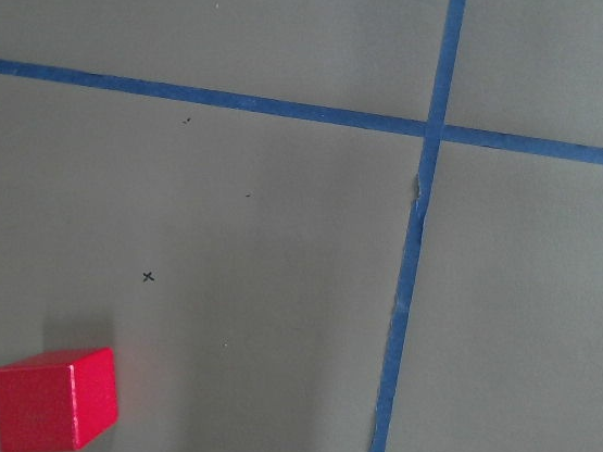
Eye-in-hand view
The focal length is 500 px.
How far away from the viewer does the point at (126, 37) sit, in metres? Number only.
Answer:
0.340
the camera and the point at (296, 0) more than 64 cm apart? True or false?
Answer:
False
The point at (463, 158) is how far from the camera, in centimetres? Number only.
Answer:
31.5
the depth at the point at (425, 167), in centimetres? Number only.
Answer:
31.6
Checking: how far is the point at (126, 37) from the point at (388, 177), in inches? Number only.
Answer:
7.9
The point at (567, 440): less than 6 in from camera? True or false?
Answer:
False
